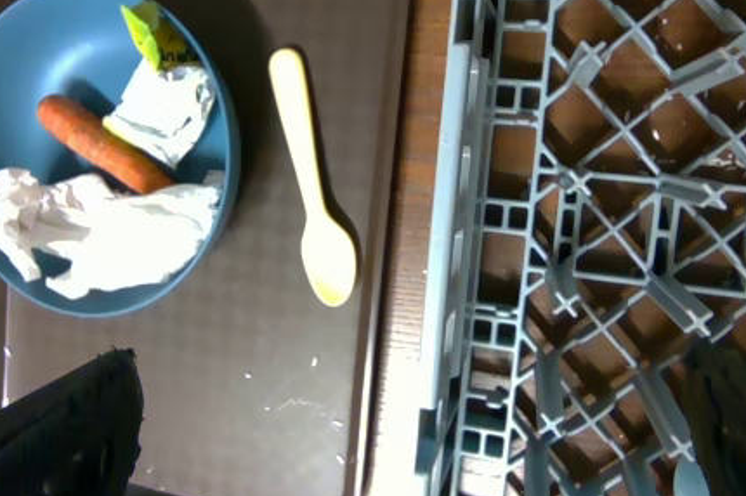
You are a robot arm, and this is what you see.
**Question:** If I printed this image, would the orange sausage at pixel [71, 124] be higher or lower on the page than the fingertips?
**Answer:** higher

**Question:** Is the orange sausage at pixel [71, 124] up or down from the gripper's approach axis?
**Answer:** down

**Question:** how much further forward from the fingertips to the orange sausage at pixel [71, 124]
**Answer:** 27.0 centimetres

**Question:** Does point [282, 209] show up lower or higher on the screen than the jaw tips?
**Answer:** higher

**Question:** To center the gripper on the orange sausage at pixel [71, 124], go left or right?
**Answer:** left

